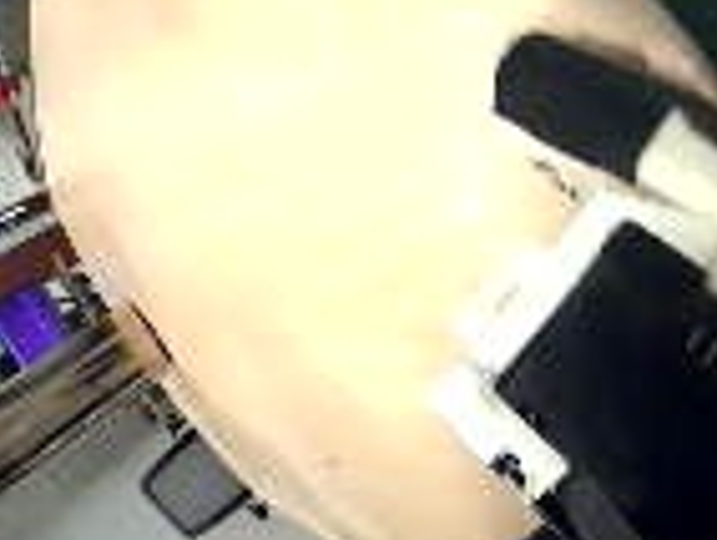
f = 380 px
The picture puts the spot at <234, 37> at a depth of 101mm.
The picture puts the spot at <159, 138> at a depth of 167mm.
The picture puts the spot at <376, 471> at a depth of 213mm.
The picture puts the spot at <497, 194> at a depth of 78mm.
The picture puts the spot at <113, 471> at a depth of 2111mm.
